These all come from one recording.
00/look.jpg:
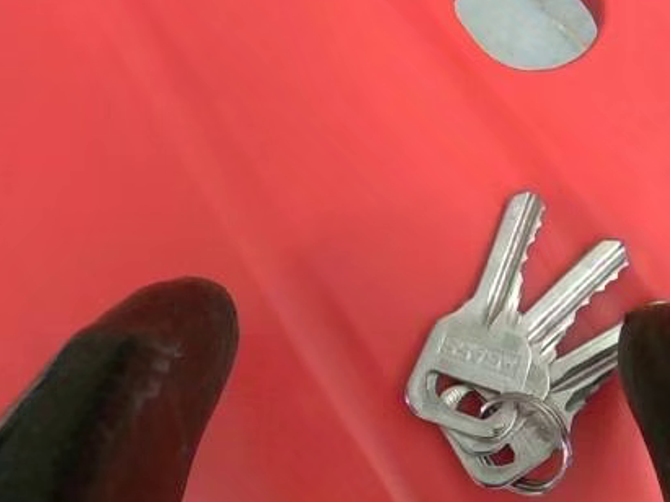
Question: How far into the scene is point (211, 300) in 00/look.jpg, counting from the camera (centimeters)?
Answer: That's 9.4 centimeters.

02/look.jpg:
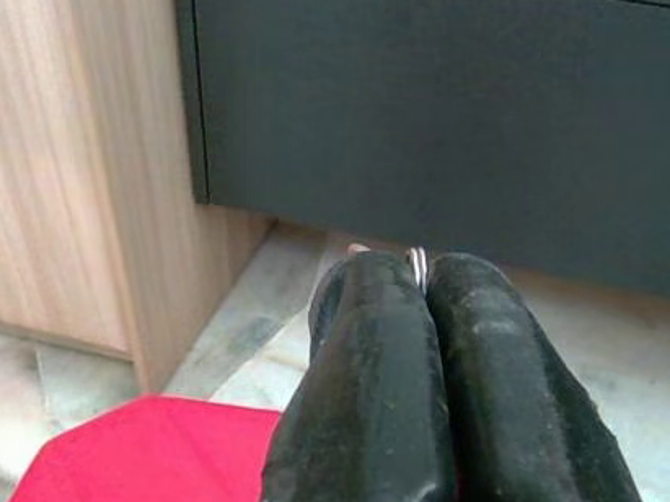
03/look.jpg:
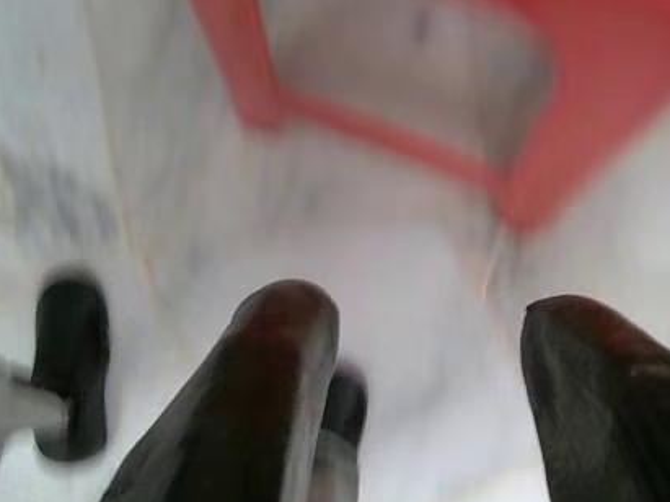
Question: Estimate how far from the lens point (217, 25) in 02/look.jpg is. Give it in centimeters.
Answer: It's about 72.9 centimeters away.

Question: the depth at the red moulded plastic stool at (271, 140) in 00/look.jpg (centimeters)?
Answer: Estimated at 13.0 centimeters.

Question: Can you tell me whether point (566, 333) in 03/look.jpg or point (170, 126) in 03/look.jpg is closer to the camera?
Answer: Point (566, 333) in 03/look.jpg is closer.

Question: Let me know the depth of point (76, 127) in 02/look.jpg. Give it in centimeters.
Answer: Estimated at 65.1 centimeters.

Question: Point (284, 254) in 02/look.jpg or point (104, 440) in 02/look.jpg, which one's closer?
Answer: Point (104, 440) in 02/look.jpg, I think.

